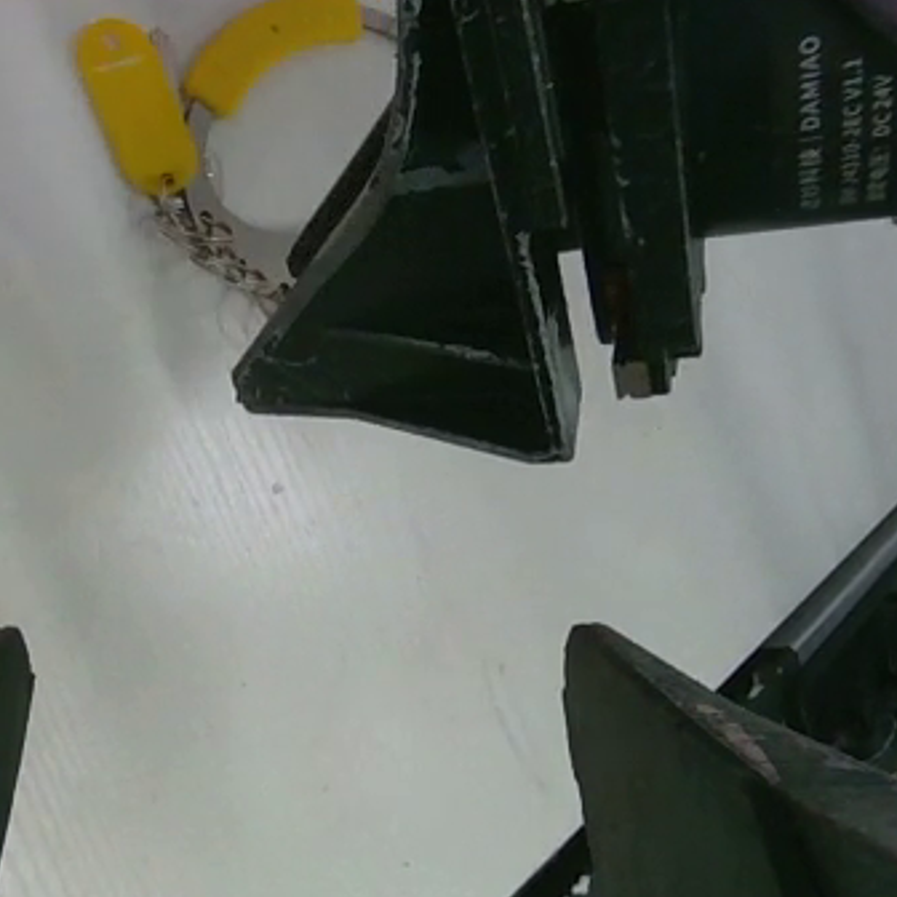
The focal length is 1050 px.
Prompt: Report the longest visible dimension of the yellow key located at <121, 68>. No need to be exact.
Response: 5 centimeters.

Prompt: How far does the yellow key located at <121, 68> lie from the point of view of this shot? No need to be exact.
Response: 28 centimeters.

